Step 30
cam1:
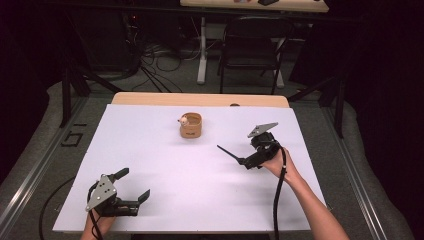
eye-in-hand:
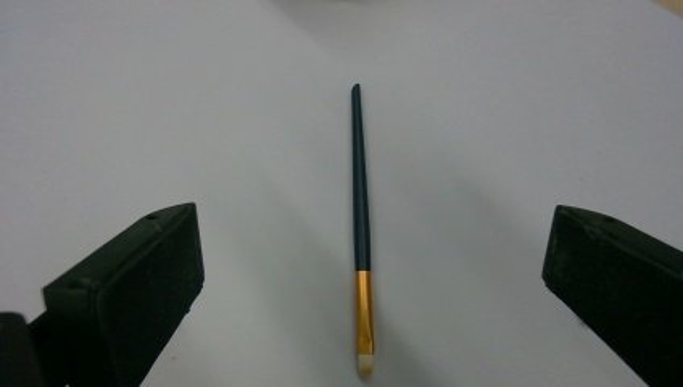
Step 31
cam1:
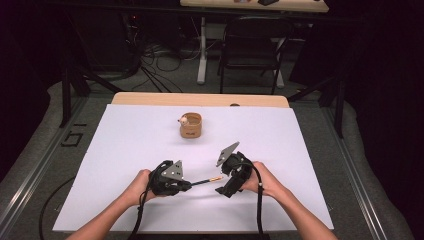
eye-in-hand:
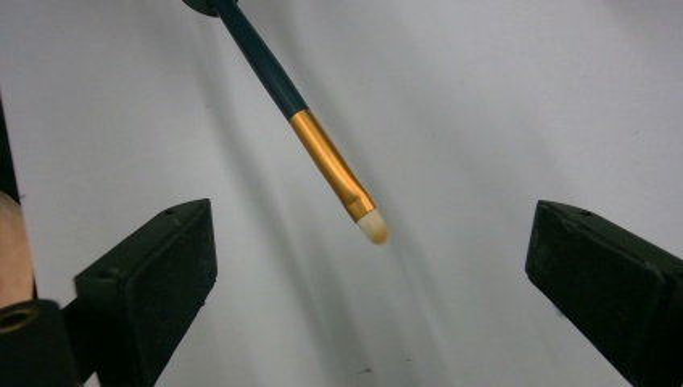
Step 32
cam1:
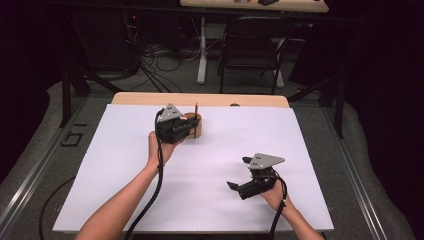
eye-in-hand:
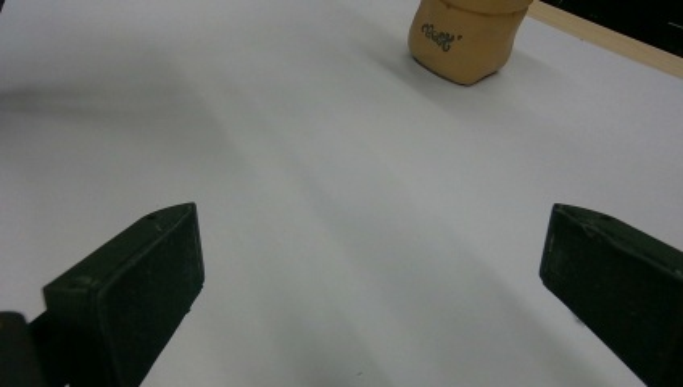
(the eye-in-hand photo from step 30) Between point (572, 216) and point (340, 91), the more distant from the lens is point (340, 91).
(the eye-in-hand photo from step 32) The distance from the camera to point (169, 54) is 313 millimetres.
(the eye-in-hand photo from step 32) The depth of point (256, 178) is 216 millimetres.
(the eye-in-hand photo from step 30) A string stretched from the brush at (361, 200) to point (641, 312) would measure 122 millimetres.
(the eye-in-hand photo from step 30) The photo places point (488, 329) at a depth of 156 millimetres.
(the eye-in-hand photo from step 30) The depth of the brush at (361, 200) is 177 millimetres.
